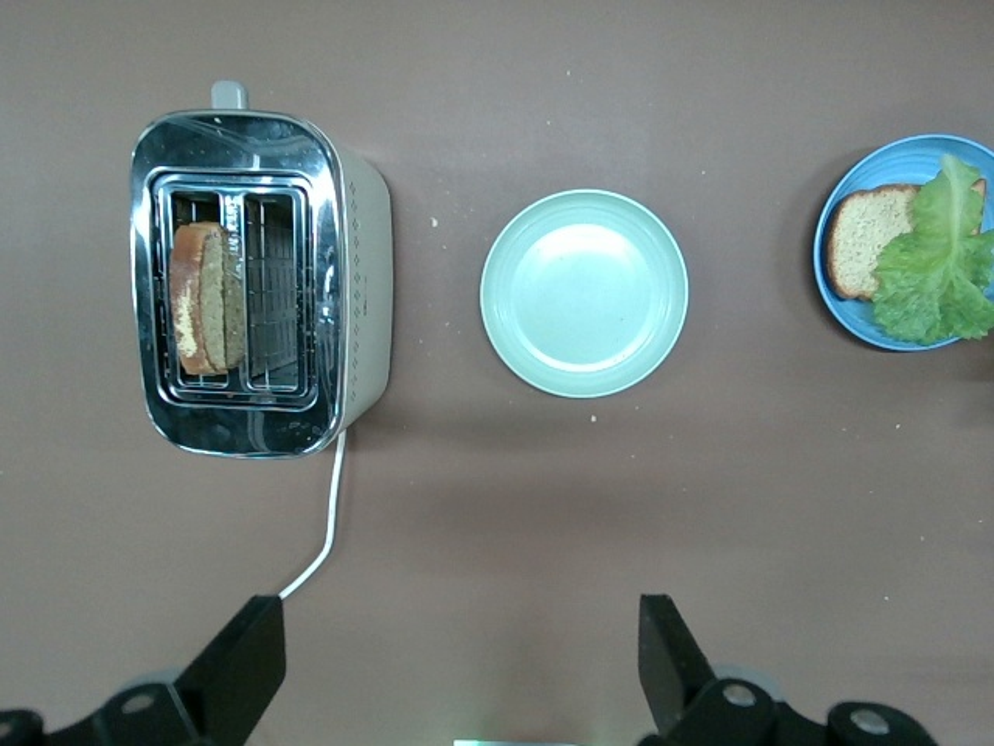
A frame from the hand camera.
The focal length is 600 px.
Quick one: the bread slice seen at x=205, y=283 relative to the gripper fingertips, in cm, axes x right, y down, z forward?

[-18.3, -12.5, 22.6]

If the camera's axes are x right, y down, z forward, what are the coordinates of the toaster relative to the camera, in cm?

[-13.9, -11.8, 41.5]

